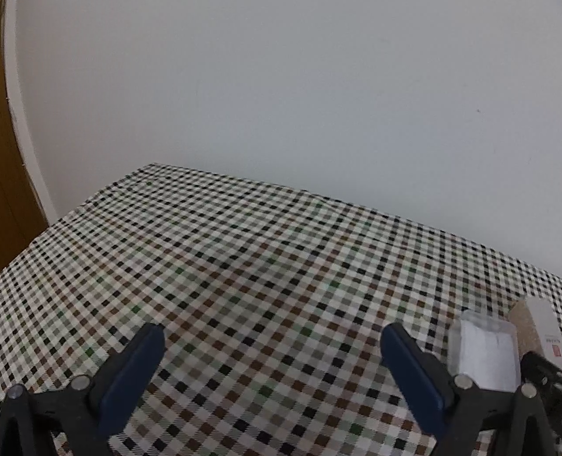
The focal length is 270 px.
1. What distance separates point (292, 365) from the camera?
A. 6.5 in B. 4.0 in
A
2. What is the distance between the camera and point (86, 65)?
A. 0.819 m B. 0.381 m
B
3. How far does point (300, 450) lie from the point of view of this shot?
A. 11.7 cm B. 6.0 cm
A
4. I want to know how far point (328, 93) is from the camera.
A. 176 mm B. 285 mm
B
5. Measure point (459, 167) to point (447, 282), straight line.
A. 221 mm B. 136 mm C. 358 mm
B
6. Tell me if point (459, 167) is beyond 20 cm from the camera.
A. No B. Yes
B
